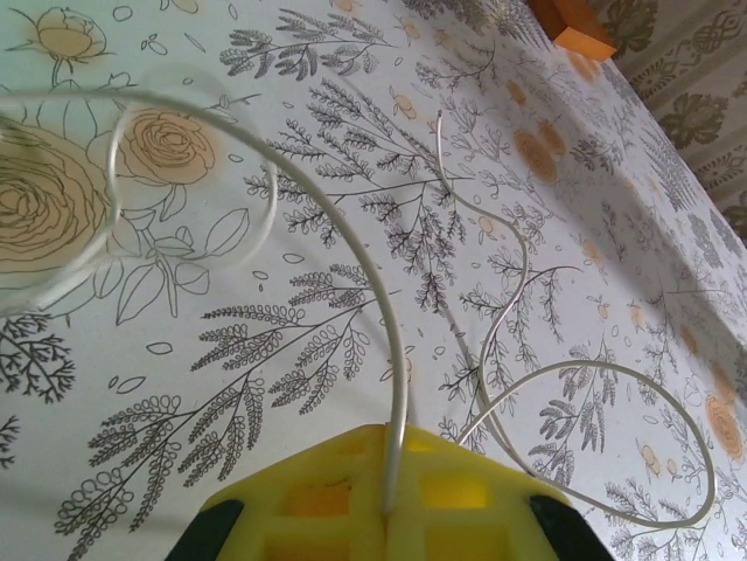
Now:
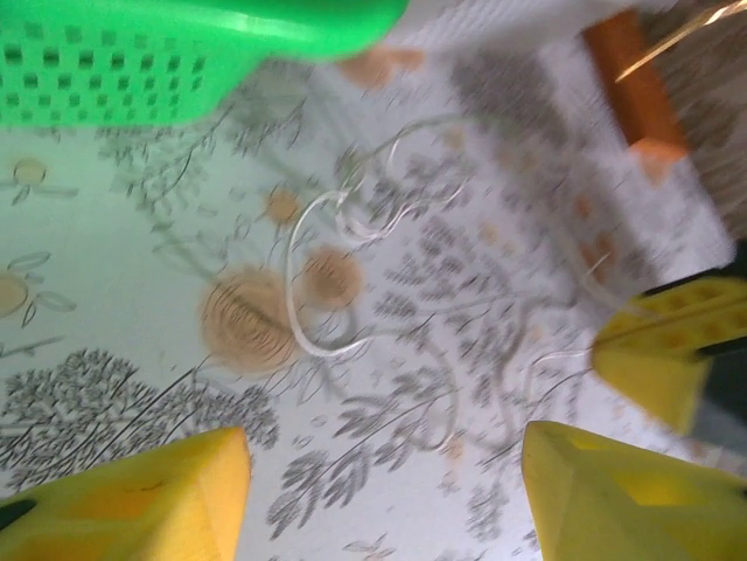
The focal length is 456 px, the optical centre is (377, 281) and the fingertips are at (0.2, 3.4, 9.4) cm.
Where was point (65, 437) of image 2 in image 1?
out of view
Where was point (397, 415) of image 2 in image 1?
[303, 331]
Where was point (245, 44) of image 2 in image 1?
out of view
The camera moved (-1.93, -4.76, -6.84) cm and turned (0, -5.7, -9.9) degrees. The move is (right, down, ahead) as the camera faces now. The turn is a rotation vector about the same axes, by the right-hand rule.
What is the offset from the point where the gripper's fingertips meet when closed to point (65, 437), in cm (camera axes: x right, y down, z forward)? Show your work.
Same point in image 1: out of view, so can't triangulate
Estimated depth ≈ 13.2 cm
Right of the camera = (x - centre x) · depth / focal length = (65 - 377) · 13.2 / 456 = -9.0 cm
Down from the camera = (y - centre y) · depth / focal length = (437 - 281) · 13.2 / 456 = 4.5 cm
From the fingertips = (right, down, depth) - fingertips = (-9.0, 4.5, 13.2) - (0.2, 3.4, 9.4) = (-9.2, 1.1, 3.8) cm
Would closing now pinch that exact spot? no
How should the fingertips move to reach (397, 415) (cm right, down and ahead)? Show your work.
Same point in image 1: (303, 331)
Lens distortion: small
Without the rotation = (303, 331) rotated by (0, 5.7, 9.9) degrees = (341, 321)
Disparity in y = 321 - 415 = -94 px
Pixels from centre = 321 - 281 = 40 px
Depth = (focal length · move down - pixels from centre · move ahead) / disparity = (456 · (-4.76) - 40 · (-6.84)) / (-94) = (-2170.56 - (-273.6)) / (-94) = -1896.96 / (-94) = 20.2 cm
Right of the camera = (x - centre x) · depth / focal length = (397 - 377) · 20.2 / 456 = 0.9 cm
Down from the camera = (y - centre y) · depth / focal length = (415 - 281) · 20.2 / 456 = 5.9 cm
From the fingertips = (right, down, depth) - fingertips = (0.9, 5.9, 20.2) - (0.2, 3.4, 9.4) = (0.7, 2.5, 10.8) cm
Would closing now pinch that exact spot? no
